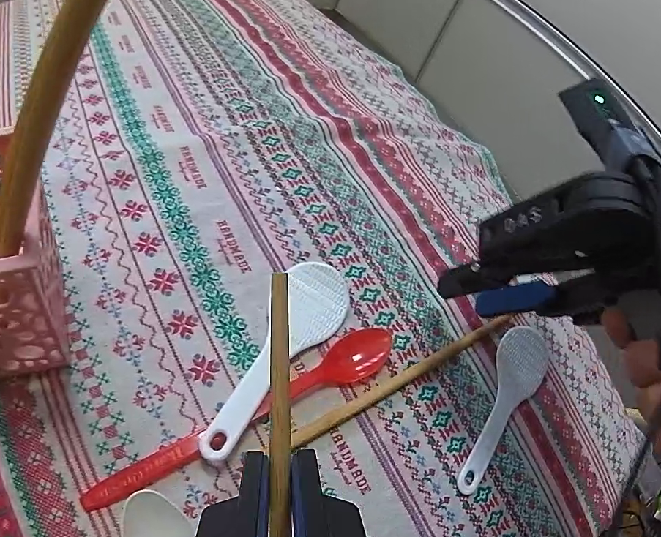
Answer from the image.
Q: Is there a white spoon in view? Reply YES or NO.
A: YES
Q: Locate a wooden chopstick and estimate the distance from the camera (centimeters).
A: (279, 369), 13.6 cm
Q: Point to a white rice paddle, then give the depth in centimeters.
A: (303, 318), 25.8 cm
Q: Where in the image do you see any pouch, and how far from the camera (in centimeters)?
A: Pouch not found
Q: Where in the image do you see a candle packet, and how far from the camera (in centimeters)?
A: Not in the image
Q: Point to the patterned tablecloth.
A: (178, 99)
